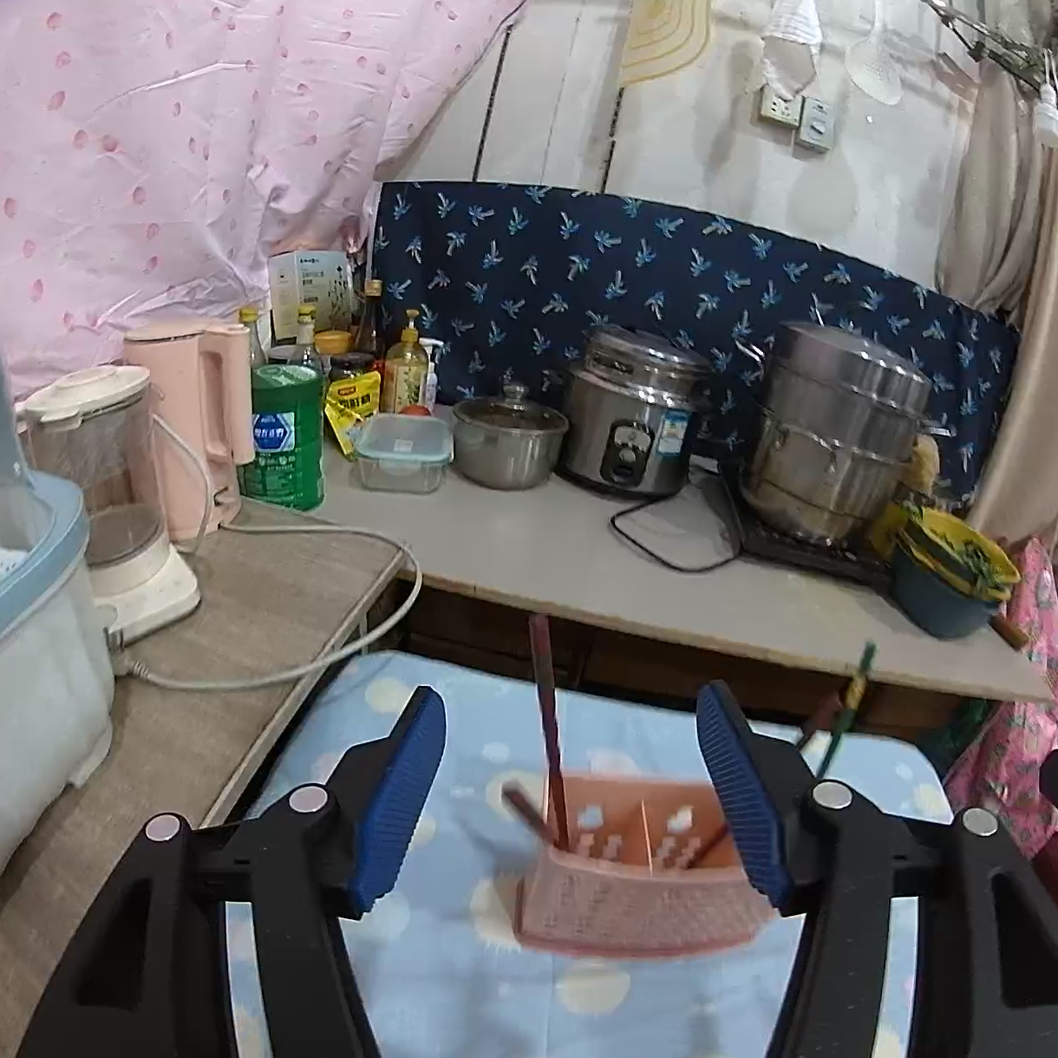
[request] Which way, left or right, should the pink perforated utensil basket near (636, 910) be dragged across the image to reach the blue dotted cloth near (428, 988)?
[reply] left
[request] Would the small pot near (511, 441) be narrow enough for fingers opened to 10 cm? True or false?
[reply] false
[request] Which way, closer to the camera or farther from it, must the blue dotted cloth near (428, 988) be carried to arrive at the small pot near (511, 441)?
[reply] farther
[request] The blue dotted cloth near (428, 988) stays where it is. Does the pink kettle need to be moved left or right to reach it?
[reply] right
